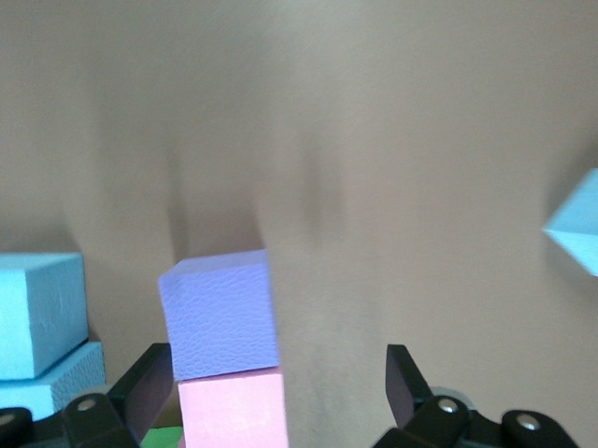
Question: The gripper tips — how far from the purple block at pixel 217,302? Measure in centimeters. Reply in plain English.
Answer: About 4.7 cm straight-line.

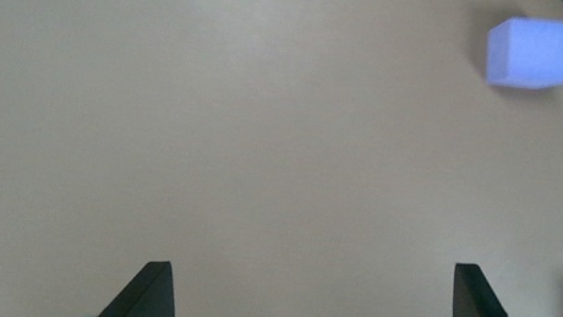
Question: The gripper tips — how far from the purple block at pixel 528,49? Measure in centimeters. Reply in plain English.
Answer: About 37.7 cm straight-line.

